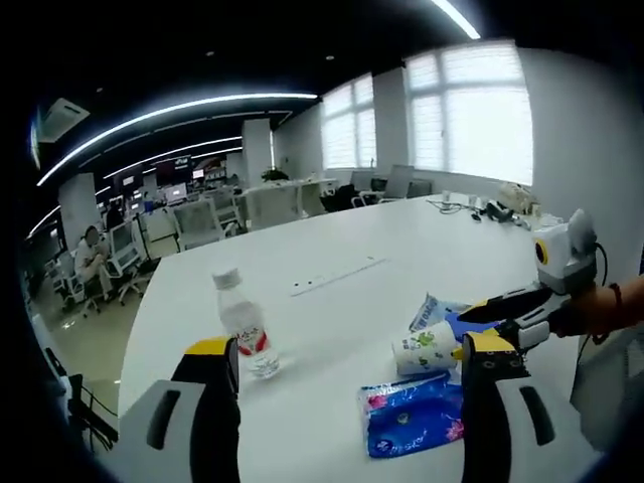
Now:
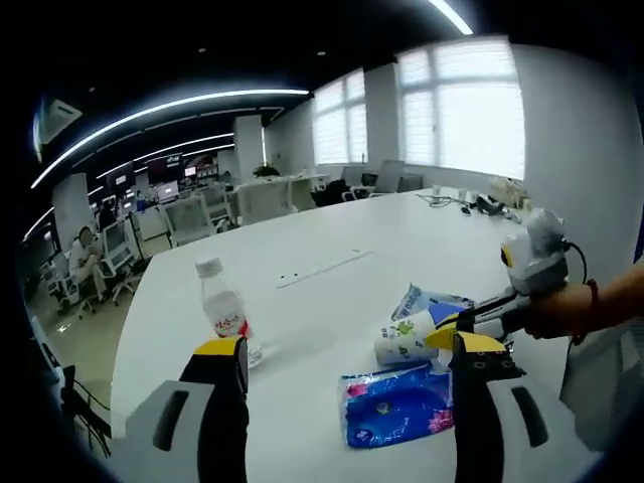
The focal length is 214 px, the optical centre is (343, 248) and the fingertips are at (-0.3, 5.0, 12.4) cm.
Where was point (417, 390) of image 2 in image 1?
[435, 400]
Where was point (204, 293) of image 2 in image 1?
[221, 304]
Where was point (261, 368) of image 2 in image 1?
[277, 379]
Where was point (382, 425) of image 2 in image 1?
[402, 435]
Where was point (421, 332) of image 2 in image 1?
[441, 343]
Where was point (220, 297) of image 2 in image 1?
[238, 308]
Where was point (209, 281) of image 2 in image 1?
[227, 293]
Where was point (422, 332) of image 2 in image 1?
[442, 343]
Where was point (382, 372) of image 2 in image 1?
[401, 383]
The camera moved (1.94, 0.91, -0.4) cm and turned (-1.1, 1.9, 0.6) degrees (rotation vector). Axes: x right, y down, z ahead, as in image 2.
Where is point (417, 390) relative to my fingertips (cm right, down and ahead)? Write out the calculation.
Same point in image 1: (435, 400)
Lens distortion: too large to triangulate
Estimated depth ≈ 20.2 cm
Right of the camera ≈ 8.7 cm
Down from the camera ≈ 17.0 cm
From the fingertips = (right, down, depth) - fingertips = (8.7, 17.0, 20.2) - (-0.3, 5.0, 12.4) = (9.0, 12.0, 7.8) cm
Between the fingers? no
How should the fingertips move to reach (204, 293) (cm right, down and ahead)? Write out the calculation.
Same point in image 1: (221, 304)
Lens distortion: too large to triangulate
Estimated depth ≈ 20.9 cm
Right of the camera ≈ -16.4 cm
Down from the camera ≈ 5.3 cm
From the fingertips = (right, down, depth) - fingertips = (-16.4, 5.3, 20.9) - (-0.3, 5.0, 12.4) = (-16.1, 0.3, 8.5) cm
Between the fingers? no
